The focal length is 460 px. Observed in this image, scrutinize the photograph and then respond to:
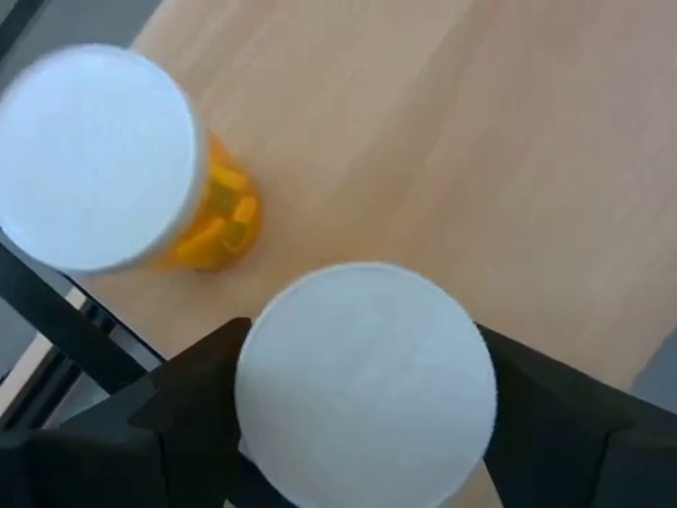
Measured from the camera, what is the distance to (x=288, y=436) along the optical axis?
76 mm

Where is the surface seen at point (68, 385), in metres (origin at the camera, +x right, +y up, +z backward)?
(-0.183, -0.090, -0.297)

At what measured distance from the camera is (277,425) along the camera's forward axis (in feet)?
0.250

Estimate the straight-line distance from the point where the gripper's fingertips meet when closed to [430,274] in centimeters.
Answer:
4.4

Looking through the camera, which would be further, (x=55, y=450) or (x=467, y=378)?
(x=467, y=378)

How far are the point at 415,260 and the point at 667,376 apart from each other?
0.220m

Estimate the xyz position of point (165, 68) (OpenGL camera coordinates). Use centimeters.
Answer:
(-5.9, 6.4, -15.4)

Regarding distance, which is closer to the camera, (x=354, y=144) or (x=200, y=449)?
(x=200, y=449)

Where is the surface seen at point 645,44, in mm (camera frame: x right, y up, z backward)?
(93, 63, -144)

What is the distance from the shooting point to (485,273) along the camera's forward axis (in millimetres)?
142

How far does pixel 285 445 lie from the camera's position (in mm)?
76

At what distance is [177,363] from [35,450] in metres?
0.044

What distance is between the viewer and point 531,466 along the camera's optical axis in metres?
0.076

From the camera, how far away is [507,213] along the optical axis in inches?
5.62

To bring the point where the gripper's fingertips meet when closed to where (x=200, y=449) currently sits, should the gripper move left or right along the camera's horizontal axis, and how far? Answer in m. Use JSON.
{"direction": "left", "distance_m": 0.025}

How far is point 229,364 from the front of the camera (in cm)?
8.3

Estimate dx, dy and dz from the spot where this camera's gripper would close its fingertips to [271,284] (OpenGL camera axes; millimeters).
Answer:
(-25, 10, -37)

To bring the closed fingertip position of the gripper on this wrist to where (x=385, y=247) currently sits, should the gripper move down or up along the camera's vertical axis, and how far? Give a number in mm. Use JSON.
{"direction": "up", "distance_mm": 22}

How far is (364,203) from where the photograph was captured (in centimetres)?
14.6

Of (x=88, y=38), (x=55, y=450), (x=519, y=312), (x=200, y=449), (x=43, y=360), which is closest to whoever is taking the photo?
(x=55, y=450)

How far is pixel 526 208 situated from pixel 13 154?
0.133 m

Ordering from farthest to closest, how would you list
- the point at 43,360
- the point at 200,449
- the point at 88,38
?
the point at 88,38 → the point at 43,360 → the point at 200,449

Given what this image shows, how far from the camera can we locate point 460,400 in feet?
0.250

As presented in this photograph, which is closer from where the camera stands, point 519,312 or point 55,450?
point 55,450

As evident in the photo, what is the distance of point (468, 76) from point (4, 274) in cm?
14.7
